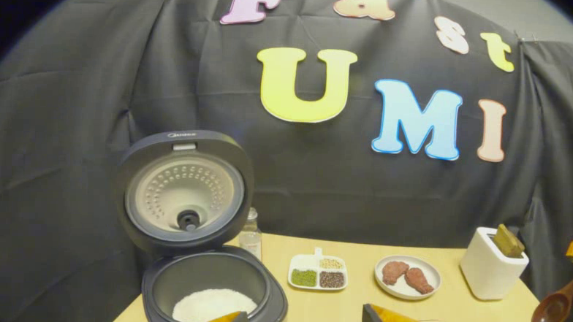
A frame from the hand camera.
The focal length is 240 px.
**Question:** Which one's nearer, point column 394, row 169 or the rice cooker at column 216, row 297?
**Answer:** The rice cooker at column 216, row 297.

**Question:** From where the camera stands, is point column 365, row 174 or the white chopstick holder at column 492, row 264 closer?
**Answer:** The white chopstick holder at column 492, row 264.

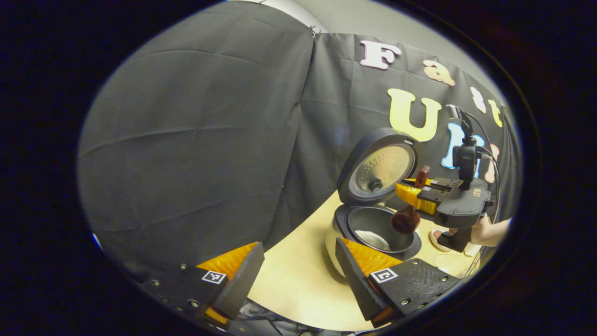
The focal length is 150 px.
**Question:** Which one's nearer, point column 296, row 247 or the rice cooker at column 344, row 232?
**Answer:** The rice cooker at column 344, row 232.

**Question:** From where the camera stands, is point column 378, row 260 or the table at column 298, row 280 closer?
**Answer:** Point column 378, row 260.

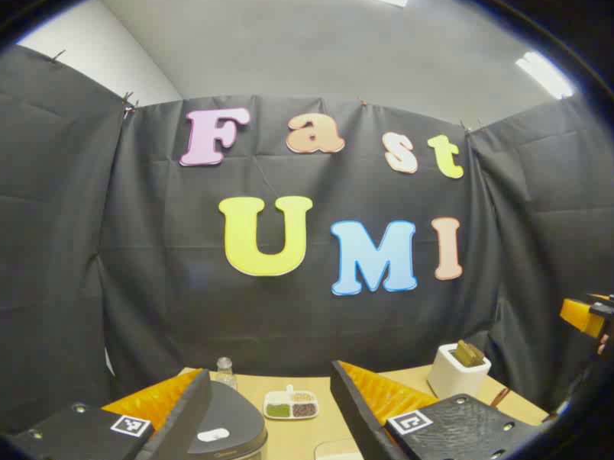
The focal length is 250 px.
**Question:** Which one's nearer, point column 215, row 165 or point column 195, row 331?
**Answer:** Point column 195, row 331.

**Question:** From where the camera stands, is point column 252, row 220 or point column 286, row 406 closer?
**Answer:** Point column 286, row 406.

